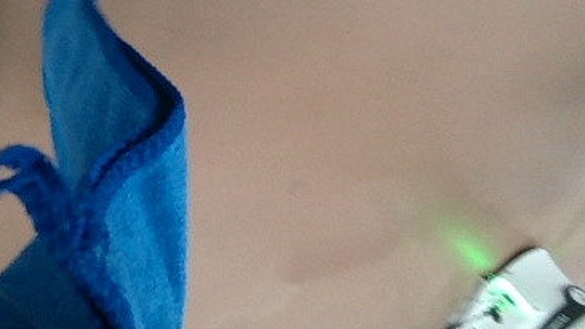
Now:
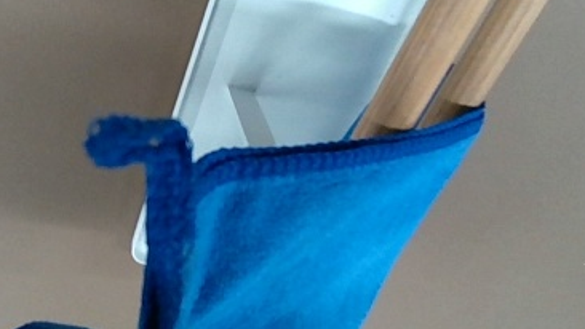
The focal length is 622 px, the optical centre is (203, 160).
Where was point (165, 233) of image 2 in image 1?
moved
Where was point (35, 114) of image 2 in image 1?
out of view
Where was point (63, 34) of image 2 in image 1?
out of view
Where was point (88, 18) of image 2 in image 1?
out of view
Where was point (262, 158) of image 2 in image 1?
moved
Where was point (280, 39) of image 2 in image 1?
out of view
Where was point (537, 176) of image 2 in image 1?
out of view
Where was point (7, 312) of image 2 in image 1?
out of view
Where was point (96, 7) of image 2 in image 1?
out of view
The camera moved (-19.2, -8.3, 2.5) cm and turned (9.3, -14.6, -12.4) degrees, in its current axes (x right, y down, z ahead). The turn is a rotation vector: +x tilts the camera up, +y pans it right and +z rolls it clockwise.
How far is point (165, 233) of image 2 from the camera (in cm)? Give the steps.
Match in image 1: it moved, so can't triangulate
Estimated depth: about 12.9 cm
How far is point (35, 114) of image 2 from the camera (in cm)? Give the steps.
Match in image 1: out of view, so can't triangulate
Estimated depth: about 32.1 cm
